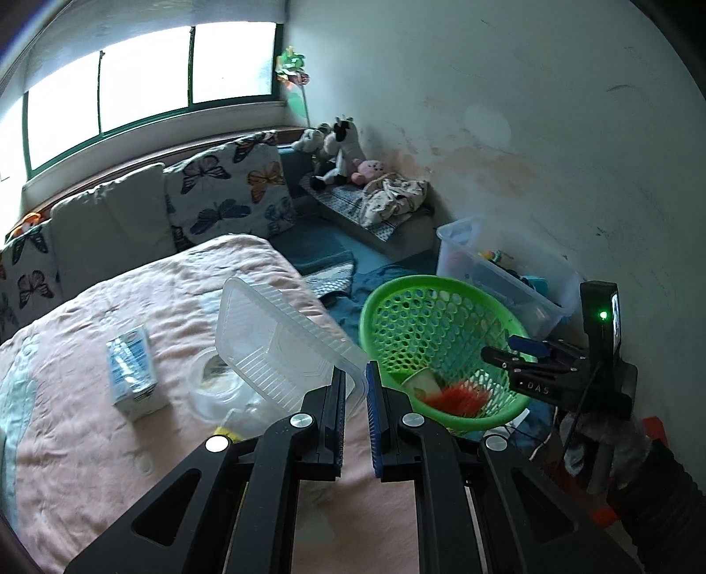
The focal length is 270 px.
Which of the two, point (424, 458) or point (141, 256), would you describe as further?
point (141, 256)

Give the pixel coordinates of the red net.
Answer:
(459, 392)

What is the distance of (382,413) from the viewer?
85mm

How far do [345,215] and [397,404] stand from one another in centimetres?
114.4

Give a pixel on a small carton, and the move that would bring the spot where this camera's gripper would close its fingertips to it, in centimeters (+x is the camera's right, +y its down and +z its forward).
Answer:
(132, 371), offset (-24.3, 4.3, 9.0)

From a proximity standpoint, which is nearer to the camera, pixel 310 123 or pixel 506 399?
pixel 506 399

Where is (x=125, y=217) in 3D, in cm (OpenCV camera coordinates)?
(-88.3, -32.3, 75.1)

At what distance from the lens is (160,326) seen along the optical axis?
0.33 metres

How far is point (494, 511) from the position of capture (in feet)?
0.15

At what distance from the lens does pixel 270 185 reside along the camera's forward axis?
111.4 centimetres

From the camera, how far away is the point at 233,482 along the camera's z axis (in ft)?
0.20

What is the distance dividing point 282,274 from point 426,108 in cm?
94.9

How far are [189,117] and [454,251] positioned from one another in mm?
1802

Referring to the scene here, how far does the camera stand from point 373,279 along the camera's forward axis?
0.94 m

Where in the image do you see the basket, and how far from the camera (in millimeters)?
(441, 318), 483 millimeters

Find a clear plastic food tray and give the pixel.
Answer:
[282, 342]

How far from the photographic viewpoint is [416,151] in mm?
1010

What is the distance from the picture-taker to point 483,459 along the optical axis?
62 mm

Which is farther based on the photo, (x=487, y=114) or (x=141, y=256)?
(x=141, y=256)

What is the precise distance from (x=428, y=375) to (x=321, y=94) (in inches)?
63.34

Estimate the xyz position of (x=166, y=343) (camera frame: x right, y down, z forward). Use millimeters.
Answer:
(-253, 59, 305)
